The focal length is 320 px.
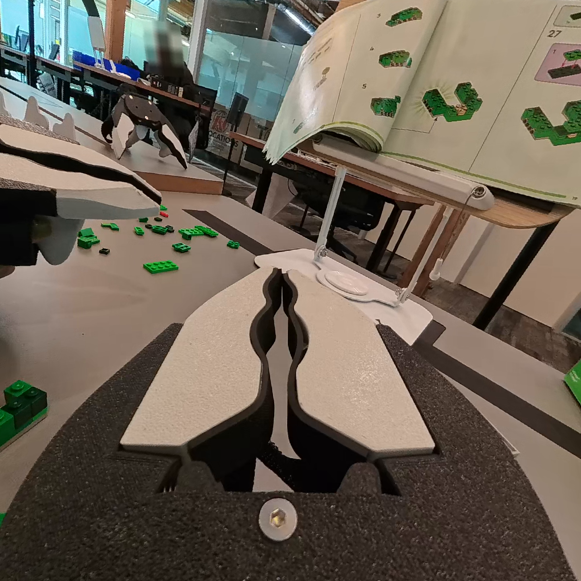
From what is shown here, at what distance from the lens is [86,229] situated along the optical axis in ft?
1.13

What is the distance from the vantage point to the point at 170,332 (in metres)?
0.09

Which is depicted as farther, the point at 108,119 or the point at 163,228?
the point at 108,119

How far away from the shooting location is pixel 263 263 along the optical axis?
430 millimetres

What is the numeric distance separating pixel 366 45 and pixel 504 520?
1.363ft

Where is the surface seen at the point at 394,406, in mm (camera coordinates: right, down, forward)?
(23, 25, 72)

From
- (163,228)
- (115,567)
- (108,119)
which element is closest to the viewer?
(115,567)

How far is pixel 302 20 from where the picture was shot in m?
4.11

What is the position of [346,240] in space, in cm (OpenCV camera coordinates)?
(63.6, -57.5, 377.6)

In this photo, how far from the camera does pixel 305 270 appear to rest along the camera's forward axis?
45.5cm

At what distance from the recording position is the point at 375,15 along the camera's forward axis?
1.172ft

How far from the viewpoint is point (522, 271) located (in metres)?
1.28

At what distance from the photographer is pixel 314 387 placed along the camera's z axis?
0.07 m

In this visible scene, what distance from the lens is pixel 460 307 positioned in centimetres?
283.1

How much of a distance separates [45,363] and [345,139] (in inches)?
14.18

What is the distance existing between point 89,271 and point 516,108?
16.68 inches

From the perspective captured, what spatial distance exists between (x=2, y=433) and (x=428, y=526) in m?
0.17

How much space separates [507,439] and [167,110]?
3.47 meters

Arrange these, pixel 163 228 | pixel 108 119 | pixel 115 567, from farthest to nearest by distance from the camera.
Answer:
pixel 108 119 > pixel 163 228 > pixel 115 567

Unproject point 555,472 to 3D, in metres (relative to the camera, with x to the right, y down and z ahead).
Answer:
(0.200, 0.138, 0.250)

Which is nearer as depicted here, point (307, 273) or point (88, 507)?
point (88, 507)

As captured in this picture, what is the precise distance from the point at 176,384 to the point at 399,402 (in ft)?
0.17
